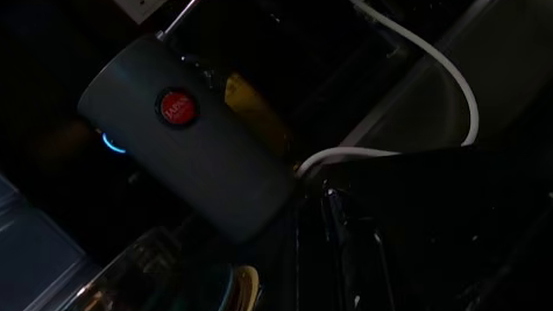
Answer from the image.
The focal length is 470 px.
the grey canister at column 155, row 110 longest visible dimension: 0.239 meters
